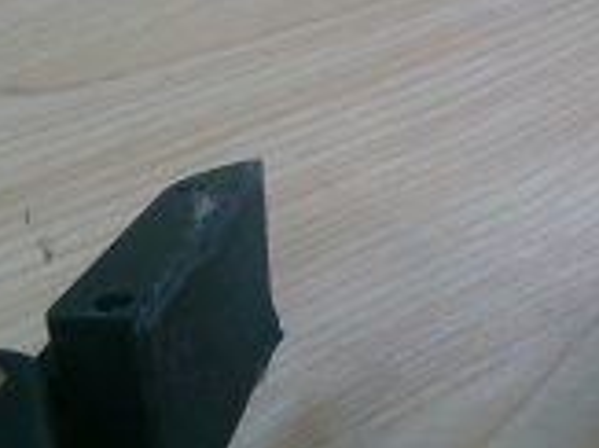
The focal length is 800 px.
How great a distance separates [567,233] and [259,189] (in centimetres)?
6.2

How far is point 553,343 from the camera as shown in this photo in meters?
0.122

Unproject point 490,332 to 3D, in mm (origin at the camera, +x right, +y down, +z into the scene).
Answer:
(31, 17, 125)

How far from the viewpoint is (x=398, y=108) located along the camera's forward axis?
15.4 cm

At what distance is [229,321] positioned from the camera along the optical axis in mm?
89

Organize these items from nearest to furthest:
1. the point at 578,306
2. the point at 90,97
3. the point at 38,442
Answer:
the point at 38,442
the point at 578,306
the point at 90,97

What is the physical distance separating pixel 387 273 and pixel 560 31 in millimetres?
70

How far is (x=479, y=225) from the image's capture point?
0.136 meters

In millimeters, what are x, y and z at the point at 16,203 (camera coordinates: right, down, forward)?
(-48, -4, 149)

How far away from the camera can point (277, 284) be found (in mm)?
134

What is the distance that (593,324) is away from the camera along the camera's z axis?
0.404ft

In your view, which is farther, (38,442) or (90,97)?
(90,97)

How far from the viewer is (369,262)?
0.135 metres

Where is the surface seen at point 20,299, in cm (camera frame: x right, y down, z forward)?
(-4.3, 1.2, 13.8)

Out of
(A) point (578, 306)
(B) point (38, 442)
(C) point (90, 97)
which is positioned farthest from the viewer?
(C) point (90, 97)

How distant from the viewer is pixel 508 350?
122 mm

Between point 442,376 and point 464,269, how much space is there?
0.064 ft

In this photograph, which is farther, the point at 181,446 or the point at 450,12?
the point at 450,12

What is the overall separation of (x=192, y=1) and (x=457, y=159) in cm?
7.0

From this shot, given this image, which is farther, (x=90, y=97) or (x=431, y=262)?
(x=90, y=97)

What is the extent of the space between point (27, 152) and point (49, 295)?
32 mm

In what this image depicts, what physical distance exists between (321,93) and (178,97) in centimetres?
2.8

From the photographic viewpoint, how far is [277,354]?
12.7 cm
